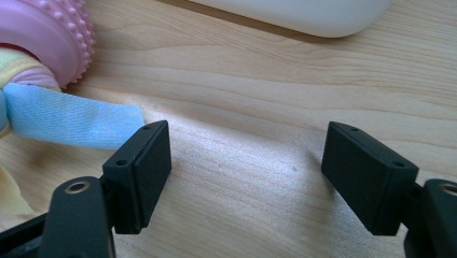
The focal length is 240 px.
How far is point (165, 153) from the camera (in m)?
0.087
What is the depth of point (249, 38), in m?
0.143
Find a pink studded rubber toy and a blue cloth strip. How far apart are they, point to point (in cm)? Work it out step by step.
Pink studded rubber toy: at (44, 26), depth: about 9.0 cm
Blue cloth strip: at (53, 116), depth: about 8.8 cm
Gap in the image plane: about 3.6 cm
Depth gap = 9.0 - 8.8 = 0.2 cm
Total distance = sqrt(gap in the image plane^2 + depth gap^2) = sqrt(3.6^2 + 0.2^2) = 3.6 cm
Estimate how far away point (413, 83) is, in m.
0.127
